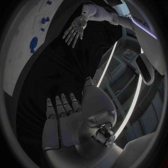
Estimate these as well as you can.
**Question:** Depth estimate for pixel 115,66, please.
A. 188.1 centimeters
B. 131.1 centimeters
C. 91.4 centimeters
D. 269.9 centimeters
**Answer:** A

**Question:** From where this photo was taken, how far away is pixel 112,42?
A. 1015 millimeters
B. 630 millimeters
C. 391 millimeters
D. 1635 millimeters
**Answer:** A

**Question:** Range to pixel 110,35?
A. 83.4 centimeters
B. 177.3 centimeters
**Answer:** A

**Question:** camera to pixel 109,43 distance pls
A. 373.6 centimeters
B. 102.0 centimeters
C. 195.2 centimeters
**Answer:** B

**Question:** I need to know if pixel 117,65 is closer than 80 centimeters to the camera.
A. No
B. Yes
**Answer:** A

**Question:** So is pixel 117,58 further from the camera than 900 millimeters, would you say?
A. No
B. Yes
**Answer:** B

